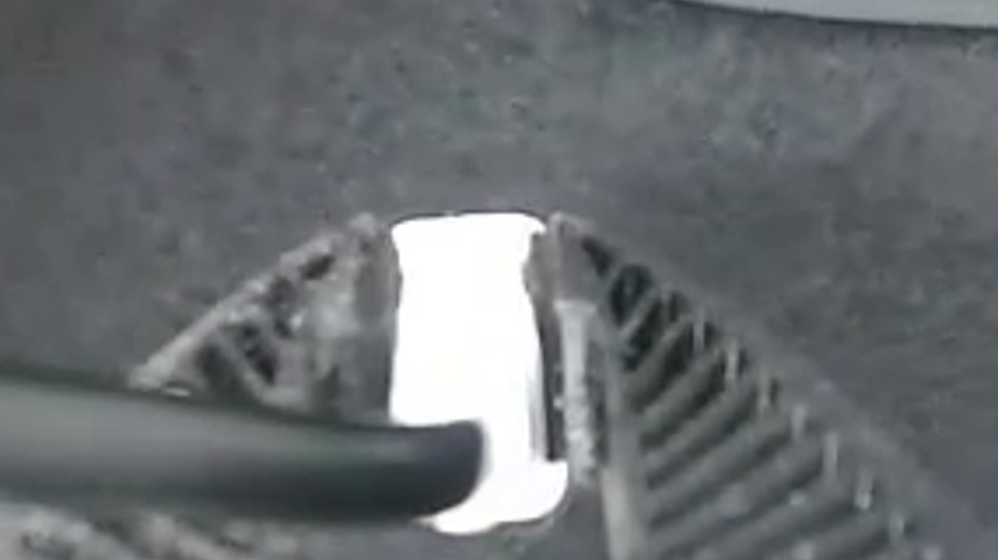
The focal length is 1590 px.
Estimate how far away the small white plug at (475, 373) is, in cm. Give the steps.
True size ≈ 1.1 cm
Endpoints: (390, 382), (543, 366)
Size in the image = √((543 − 390)² + (382 − 366)²) = 154 px
Distance from the camera = focal length × true size ÷ size in the image = 1590 × 1.1 ÷ 154 = 11.4 cm
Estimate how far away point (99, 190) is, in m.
0.159
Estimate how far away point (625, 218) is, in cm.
16.2
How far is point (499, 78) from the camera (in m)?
0.162
